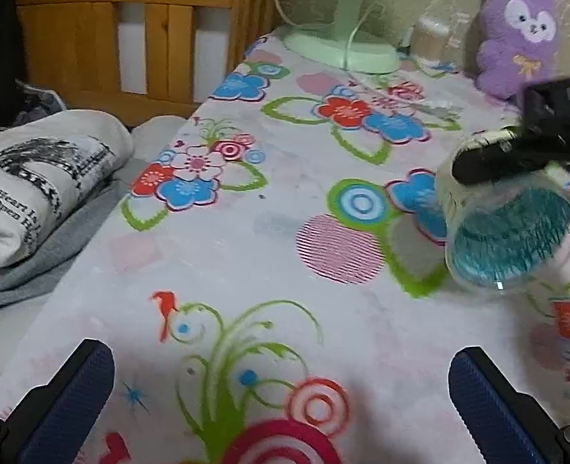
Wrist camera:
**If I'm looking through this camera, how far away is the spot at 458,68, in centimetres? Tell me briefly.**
Seen from the camera, the spot at 458,68 lies at a depth of 61.7 centimetres.

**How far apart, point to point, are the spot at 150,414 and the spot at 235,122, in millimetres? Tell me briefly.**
The 3D distance between the spot at 150,414 and the spot at 235,122 comes to 264 millimetres.

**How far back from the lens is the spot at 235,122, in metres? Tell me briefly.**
In this image, the depth of the spot at 235,122 is roughly 0.353 metres.

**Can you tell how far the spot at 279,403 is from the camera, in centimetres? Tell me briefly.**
The spot at 279,403 is at a depth of 17.6 centimetres.

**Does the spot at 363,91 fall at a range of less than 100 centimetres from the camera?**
Yes

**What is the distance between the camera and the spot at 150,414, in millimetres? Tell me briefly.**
In this image, the depth of the spot at 150,414 is roughly 161 millimetres.

